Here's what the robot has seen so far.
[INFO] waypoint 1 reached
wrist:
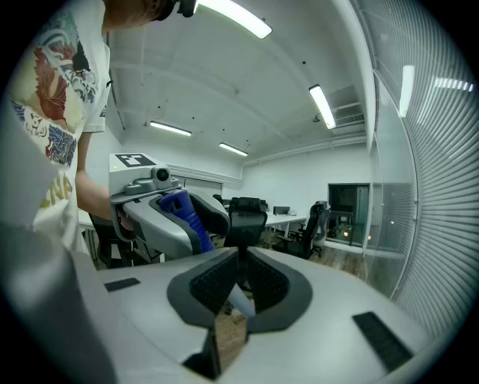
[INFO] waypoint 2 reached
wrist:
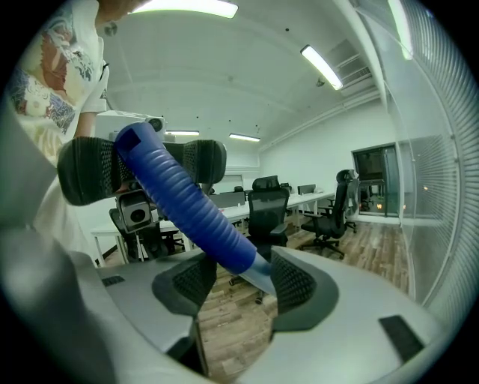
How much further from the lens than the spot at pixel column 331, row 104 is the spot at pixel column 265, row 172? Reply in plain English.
The spot at pixel column 265, row 172 is more remote from the camera than the spot at pixel column 331, row 104 by 3.56 m.
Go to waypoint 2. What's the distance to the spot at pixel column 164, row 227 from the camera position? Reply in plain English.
The spot at pixel column 164, row 227 is at a depth of 1.19 m.
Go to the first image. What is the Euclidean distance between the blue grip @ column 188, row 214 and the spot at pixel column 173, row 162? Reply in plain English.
In the real scene, the blue grip @ column 188, row 214 and the spot at pixel column 173, row 162 are separated by 5.34 m, point to point.
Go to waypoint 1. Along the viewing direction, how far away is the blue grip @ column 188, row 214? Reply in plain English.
The blue grip @ column 188, row 214 has a depth from the camera of 0.12 m.
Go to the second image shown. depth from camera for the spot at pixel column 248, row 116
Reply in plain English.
From the lens, the spot at pixel column 248, row 116 is about 3.86 m away.
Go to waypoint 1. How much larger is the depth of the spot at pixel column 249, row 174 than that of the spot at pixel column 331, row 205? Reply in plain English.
From the camera, the spot at pixel column 249, row 174 is more distant than the spot at pixel column 331, row 205 by 2.72 m.
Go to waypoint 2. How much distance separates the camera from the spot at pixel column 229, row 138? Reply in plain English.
The estimated depth of the spot at pixel column 229, row 138 from the camera is 5.40 m.
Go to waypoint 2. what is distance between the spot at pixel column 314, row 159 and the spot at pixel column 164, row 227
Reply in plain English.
The spot at pixel column 164, row 227 lies at a distance from the spot at pixel column 314, row 159 of about 4.55 m.
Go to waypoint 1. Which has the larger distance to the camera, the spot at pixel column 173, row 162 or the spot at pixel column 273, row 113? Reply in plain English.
Of the spot at pixel column 173, row 162 and the spot at pixel column 273, row 113, the camera is farther from the spot at pixel column 173, row 162.
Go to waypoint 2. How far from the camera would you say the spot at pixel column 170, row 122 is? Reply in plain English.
The spot at pixel column 170, row 122 lies at roughly 3.52 m from the camera.
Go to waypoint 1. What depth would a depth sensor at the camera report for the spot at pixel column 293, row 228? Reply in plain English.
From the lens, the spot at pixel column 293, row 228 is about 3.81 m away.
